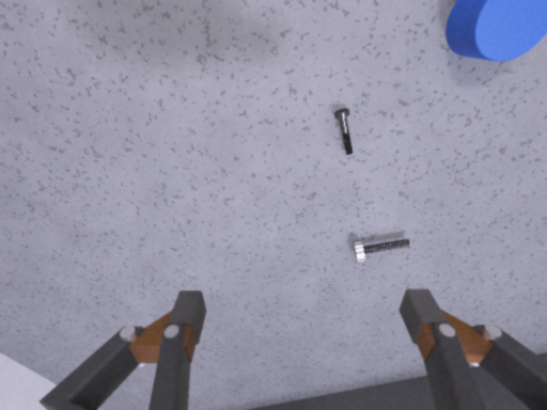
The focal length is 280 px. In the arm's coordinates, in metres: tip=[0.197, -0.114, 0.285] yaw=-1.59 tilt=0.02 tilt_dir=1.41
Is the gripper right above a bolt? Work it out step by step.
Bolt: pixel (344, 128)
Where the gripper would land: (289, 132)
Gap right in the picture ≈ 0.056 m
Gap up in the picture ≈ 0.006 m
Picture right, in the arm's axes = (cos(yaw), sin(yaw)) = (cos(-1.59), sin(-1.59)) = (-0.019, -1.000)
Picture up, in the arm's axes = (-sin(yaw), cos(yaw)) = (1.000, -0.019)
Move = gap right × picture right + gap up × picture up = 0.056 × (-0.019, -1.000) + 0.006 × (1.000, -0.019) = (0.005, -0.056) m
New position = tip + move = (0.197, -0.114) + (0.005, -0.056) = (0.202, -0.170) m
Length of the move = √(0.005² + (-0.056)²) = 0.056 m
Lined up (within 0.02 m)? 0.056 ≥ 0.02, so no
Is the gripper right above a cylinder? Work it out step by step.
Cylinder: pixel (496, 28)
Where the gripper would land: (289, 132)
Gap right in the picture ≈ 0.152 m
Gap up in the picture ≈ 0.091 m
Picture right, in the arm's axes = (cos(yaw), sin(yaw)) = (cos(-1.59), sin(-1.59)) = (-0.019, -1.000)
Picture up, in the arm's axes = (-sin(yaw), cos(yaw)) = (1.000, -0.019)
Move = gap right × picture right + gap up × picture up = 0.152 × (-0.019, -1.000) + 0.091 × (1.000, -0.019) = (0.088, -0.154) m
New position = tip + move = (0.197, -0.114) + (0.088, -0.154) = (0.285, -0.268) m
Length of the move = √(0.088² + (-0.154)²) = 0.177 m
Lined up (within 0.02 m)? 0.177 ≥ 0.02, so no
